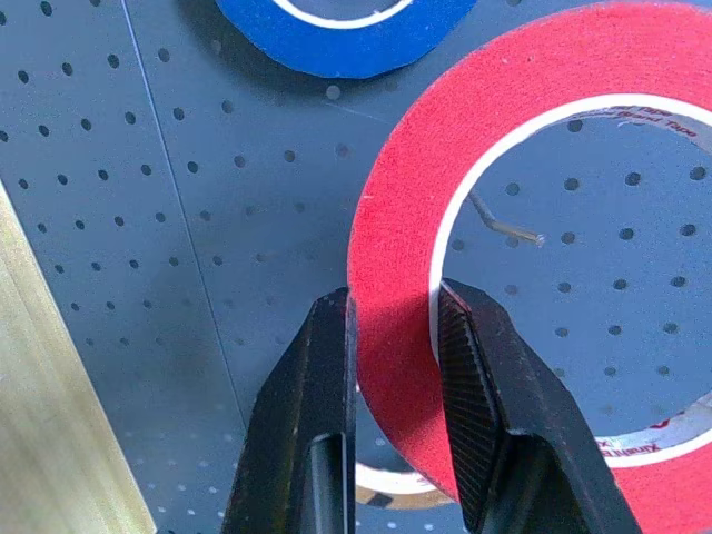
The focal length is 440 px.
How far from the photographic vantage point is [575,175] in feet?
0.607

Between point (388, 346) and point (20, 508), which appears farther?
point (20, 508)

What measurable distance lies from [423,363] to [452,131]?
0.051 metres

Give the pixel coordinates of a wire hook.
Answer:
(505,228)

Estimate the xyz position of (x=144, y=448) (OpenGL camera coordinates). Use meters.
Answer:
(-0.144, -0.129, -0.303)

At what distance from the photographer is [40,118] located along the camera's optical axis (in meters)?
0.209

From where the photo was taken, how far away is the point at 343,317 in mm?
81

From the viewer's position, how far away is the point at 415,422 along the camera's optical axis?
3.92 inches

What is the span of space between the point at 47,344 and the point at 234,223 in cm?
14.3

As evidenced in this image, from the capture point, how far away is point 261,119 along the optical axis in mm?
193

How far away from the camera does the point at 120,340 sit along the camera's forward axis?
26.4cm

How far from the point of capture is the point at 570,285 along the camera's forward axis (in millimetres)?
205

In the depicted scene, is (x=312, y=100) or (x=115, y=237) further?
(x=115, y=237)

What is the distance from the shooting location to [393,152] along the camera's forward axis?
0.094 meters

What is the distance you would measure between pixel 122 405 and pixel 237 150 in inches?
7.72

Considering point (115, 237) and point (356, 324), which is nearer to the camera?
point (356, 324)

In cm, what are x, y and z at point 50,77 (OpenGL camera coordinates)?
(-13.8, 8.6, -20.0)

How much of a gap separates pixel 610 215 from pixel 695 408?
10.9 centimetres
